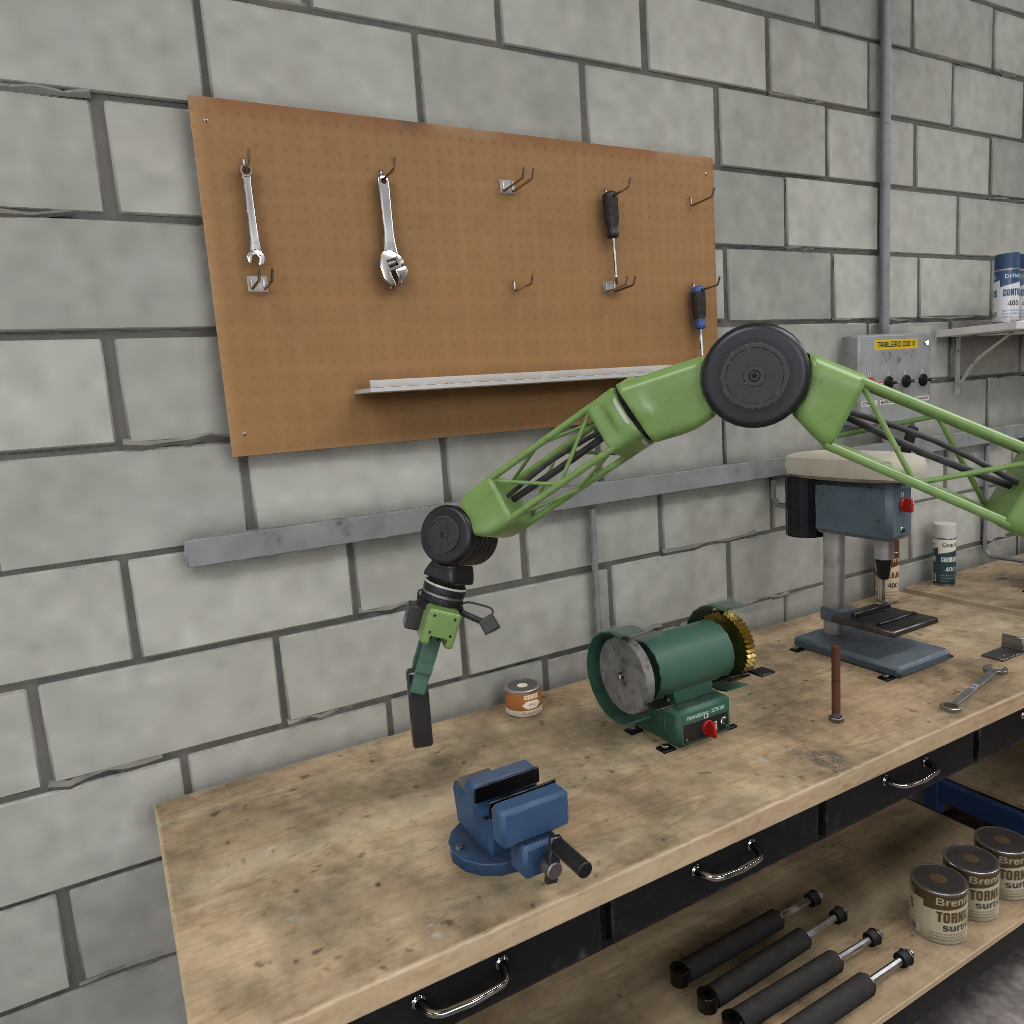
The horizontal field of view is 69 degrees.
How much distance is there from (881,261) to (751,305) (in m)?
0.524

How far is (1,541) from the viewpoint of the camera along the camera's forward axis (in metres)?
1.230

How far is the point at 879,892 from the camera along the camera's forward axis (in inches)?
76.15

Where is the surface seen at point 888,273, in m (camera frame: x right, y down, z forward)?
(1.099, -0.696, 2.185)

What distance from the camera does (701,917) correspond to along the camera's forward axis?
188.8cm

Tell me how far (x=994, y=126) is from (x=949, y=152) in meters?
0.262

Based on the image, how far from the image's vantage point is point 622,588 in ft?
6.130

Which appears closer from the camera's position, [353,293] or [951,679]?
[353,293]

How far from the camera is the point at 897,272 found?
225.3 centimetres

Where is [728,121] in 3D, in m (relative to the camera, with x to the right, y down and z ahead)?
(0.544, -0.981, 1.879)

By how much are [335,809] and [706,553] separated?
1148 millimetres

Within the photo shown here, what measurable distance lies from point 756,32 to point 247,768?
2.103 metres

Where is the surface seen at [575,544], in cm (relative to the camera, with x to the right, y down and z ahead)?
(15.1, 7.7, 178.4)

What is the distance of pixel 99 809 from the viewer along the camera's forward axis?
4.392ft

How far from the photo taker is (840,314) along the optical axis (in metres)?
2.150

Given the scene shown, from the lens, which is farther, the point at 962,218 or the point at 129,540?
the point at 962,218

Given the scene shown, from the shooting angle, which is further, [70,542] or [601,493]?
[601,493]

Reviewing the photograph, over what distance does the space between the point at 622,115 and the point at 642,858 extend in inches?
61.49

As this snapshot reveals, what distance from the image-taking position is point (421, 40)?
148.5 centimetres

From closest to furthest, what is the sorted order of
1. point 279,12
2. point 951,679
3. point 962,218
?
point 279,12 → point 951,679 → point 962,218

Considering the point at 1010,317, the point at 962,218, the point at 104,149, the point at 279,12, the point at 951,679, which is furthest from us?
the point at 962,218

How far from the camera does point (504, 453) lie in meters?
1.669

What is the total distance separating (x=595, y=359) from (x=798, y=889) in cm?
147.6
